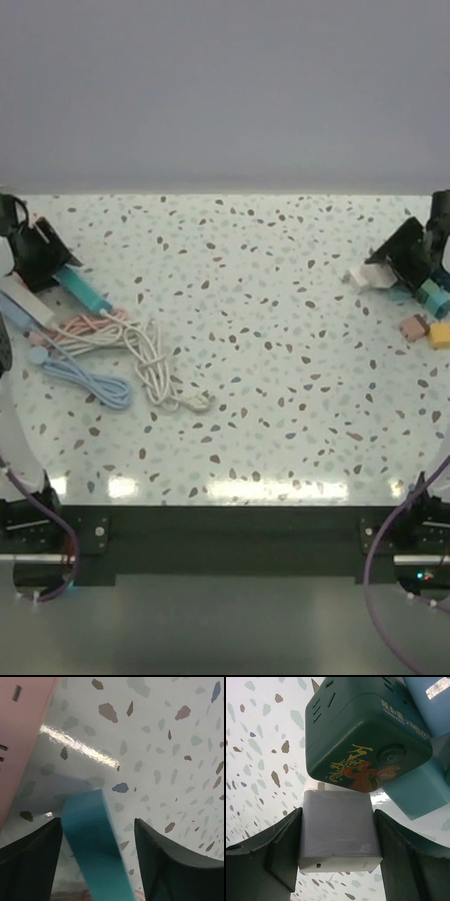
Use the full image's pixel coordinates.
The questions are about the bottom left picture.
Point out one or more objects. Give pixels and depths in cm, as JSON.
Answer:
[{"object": "teal bar", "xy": [95, 850], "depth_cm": 12.8}]

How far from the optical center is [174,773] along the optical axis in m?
0.219

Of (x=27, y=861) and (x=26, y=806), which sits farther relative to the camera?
(x=26, y=806)

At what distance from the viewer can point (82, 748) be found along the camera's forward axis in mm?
154

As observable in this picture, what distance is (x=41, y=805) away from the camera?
0.152 m

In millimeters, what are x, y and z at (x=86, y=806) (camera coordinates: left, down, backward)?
(18, 12, -125)

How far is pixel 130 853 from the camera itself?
9.04 inches

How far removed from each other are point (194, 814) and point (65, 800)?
7.84 inches

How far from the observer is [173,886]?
2.58 inches

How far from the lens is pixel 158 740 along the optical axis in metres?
0.191

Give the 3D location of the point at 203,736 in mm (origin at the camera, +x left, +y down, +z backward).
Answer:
(-111, -64, -223)

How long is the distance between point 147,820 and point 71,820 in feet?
0.422

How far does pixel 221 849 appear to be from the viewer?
1.189ft

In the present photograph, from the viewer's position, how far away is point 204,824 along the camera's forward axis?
0.297 meters

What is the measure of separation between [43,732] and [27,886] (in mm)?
102

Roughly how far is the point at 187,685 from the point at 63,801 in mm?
167

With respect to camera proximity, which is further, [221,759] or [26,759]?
[221,759]
